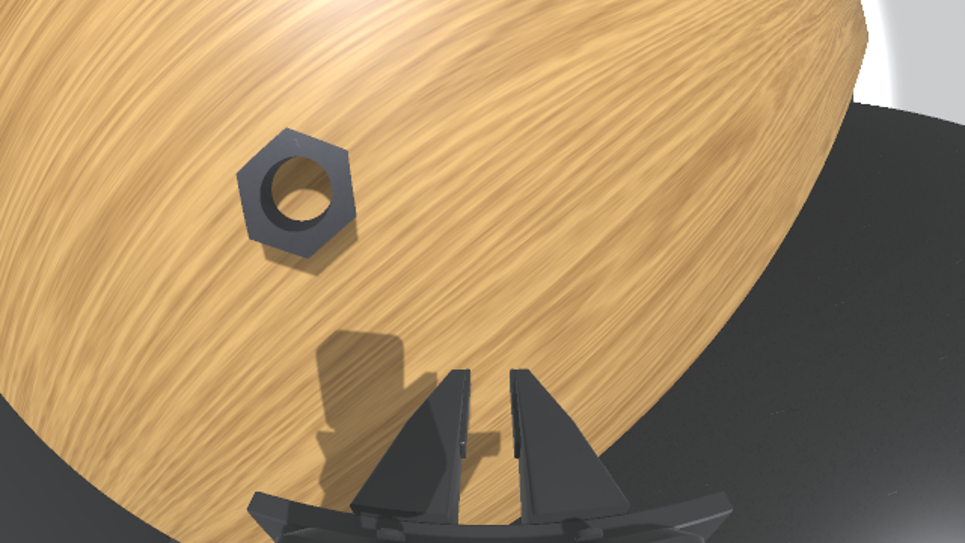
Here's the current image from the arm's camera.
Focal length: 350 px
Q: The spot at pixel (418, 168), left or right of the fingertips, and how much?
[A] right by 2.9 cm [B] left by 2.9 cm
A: B
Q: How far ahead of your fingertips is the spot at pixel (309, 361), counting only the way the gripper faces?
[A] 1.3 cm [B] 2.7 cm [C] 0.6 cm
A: B
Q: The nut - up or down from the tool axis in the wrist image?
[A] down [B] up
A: B
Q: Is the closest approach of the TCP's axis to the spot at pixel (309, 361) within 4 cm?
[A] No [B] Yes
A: A
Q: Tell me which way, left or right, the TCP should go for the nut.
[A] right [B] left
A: B
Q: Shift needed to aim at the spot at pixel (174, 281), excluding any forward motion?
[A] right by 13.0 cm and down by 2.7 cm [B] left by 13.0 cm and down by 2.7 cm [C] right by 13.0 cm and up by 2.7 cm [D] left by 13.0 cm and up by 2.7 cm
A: D
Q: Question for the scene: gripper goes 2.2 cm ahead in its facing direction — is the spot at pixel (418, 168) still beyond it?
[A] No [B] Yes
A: B
